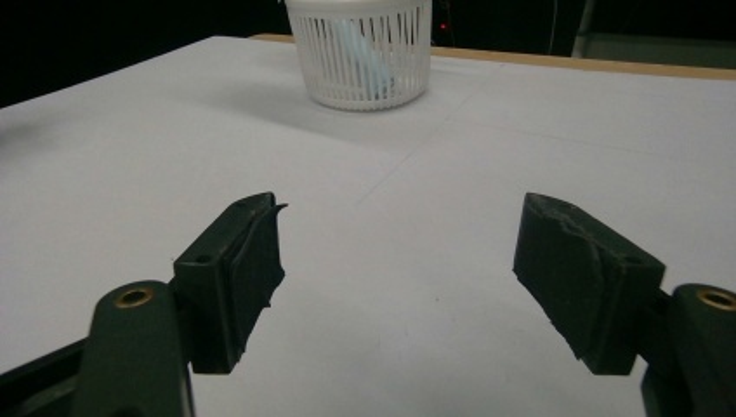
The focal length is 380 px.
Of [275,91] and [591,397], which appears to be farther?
[275,91]

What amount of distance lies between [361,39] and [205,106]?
0.194 m

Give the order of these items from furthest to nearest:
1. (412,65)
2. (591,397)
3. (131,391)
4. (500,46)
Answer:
1. (500,46)
2. (412,65)
3. (591,397)
4. (131,391)

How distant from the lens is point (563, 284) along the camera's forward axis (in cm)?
8.2

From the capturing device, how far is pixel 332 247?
0.687 feet

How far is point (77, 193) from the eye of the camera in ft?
0.926

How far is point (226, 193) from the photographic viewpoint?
0.261 m

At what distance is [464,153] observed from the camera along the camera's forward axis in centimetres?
27.2

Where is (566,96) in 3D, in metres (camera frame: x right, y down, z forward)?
(0.176, -0.099, 0.331)

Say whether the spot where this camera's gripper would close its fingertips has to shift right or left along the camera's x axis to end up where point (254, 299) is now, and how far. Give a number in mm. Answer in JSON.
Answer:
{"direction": "left", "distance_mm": 34}

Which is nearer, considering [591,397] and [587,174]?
[591,397]

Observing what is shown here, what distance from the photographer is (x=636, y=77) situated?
1.139 ft

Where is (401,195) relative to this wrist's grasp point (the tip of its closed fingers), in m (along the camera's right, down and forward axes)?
(0.013, -0.015, 0.128)

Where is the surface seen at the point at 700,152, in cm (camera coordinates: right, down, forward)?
(21.6, -3.6, 24.3)

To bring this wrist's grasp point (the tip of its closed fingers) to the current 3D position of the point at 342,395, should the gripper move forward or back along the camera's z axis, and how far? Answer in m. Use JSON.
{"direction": "forward", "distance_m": 0.032}

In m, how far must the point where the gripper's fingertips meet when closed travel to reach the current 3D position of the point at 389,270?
0.084

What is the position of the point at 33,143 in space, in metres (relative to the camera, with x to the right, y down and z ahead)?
(-0.326, -0.063, 0.366)

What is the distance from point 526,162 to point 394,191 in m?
0.093

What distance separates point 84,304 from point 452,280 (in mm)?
189

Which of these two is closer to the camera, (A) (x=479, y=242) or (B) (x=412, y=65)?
(A) (x=479, y=242)

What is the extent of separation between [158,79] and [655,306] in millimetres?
563

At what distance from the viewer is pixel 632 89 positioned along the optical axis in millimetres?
328

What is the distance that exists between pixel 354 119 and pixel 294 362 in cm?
22.9

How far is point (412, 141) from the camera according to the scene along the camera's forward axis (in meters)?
0.293

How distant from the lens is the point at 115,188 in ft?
0.922

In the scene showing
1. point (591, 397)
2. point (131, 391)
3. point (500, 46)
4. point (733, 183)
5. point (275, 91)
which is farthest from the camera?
point (500, 46)

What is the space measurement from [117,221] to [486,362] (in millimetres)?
240
